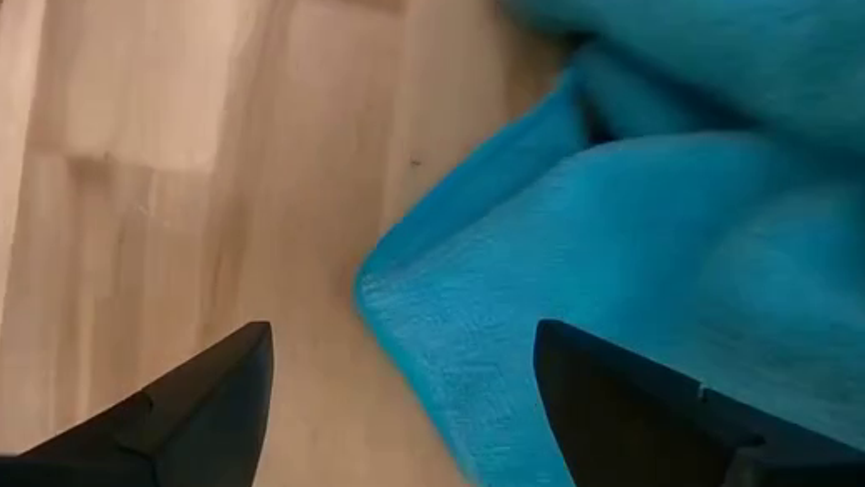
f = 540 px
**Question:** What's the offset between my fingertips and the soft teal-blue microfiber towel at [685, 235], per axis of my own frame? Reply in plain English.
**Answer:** For the jaws to reach the soft teal-blue microfiber towel at [685, 235], they need to travel 7.1 cm right, 1.2 cm up and 3.2 cm forward.

